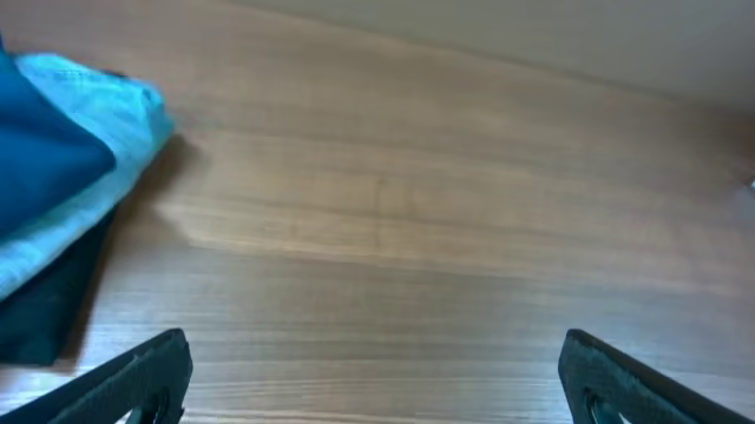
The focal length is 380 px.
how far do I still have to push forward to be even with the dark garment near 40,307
11.3 centimeters
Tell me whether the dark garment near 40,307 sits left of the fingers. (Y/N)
Y
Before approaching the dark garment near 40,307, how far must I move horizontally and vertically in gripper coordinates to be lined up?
left: 20.8 centimeters, down: 8.4 centimeters
